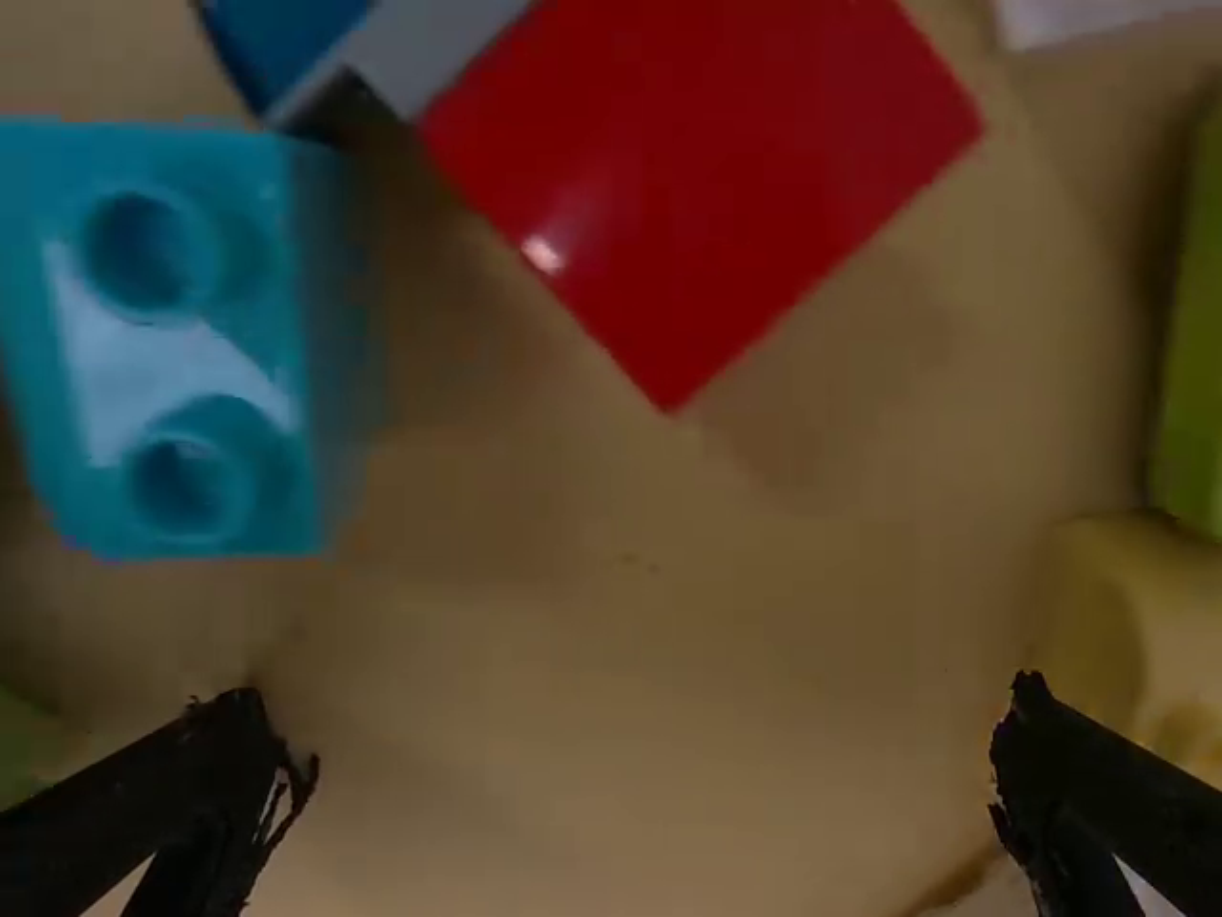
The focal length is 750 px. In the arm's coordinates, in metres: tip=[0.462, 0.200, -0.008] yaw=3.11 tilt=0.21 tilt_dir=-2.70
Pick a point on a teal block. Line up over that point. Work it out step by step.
Teal block: pixel (182, 344)
Where the gripper would land: (618, 690)
Offset right in the picture ≈ -0.038 m
Offset up in the picture ≈ 0.055 m
Picture right, in the arm's axes = (cos(yaw), sin(yaw)) = (cos(3.11), sin(3.11)) = (-1.000, 0.032)
Picture up, in the arm's axes = (-sin(yaw), cos(yaw)) = (-0.032, -1.000)
Move = offset right · picture right + offset up · picture up = -0.038 · (-1.000, 0.032) + 0.055 · (-0.032, -1.000) = (0.036, -0.056) m
New position = tip + move = (0.462, 0.200) + (0.036, -0.056) = (0.498, 0.144) m
Distance to move = √(0.036² + (-0.056)²) = 0.067 m
Lined up to begin with (within 0.02 m)? 0.067 ≥ 0.02, so no
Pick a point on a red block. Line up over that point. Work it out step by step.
Red block: pixel (707, 165)
Where the gripper would land: (618, 690)
Offset right in the picture ≈ 0.002 m
Offset up in the picture ≈ 0.067 m
Picture right, in the arm's axes = (cos(yaw), sin(yaw)) = (cos(3.11), sin(3.11)) = (-1.000, 0.032)
Picture up, in the arm's axes = (-sin(yaw), cos(yaw)) = (-0.032, -1.000)
Move = offset right · picture right + offset up · picture up = 0.002 · (-1.000, 0.032) + 0.067 · (-0.032, -1.000) = (-0.004, -0.067) m
New position = tip + move = (0.462, 0.200) + (-0.004, -0.067) = (0.458, 0.133) m
Distance to move = √((-0.004)² + (-0.067)²) = 0.067 m
Lined up to begin with (within 0.02 m)? 0.067 ≥ 0.02, so no
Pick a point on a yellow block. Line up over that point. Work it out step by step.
Yellow block: pixel (1129, 640)
Where the gripper would land: (618, 690)
Offset right in the picture ≈ 0.066 m
Offset up in the picture ≈ 0.010 m
Picture right, in the arm's axes = (cos(yaw), sin(yaw)) = (cos(3.11), sin(3.11)) = (-1.000, 0.032)
Picture up, in the arm's axes = (-sin(yaw), cos(yaw)) = (-0.032, -1.000)
Move = offset right · picture right + offset up · picture up = 0.066 · (-1.000, 0.032) + 0.010 · (-0.032, -1.000) = (-0.066, -0.008) m
New position = tip + move = (0.462, 0.200) + (-0.066, -0.008) = (0.396, 0.192) m
Distance to move = √((-0.066)² + (-0.008)²) = 0.066 m
Lined up to begin with (within 0.02 m)? 0.066 ≥ 0.02, so no
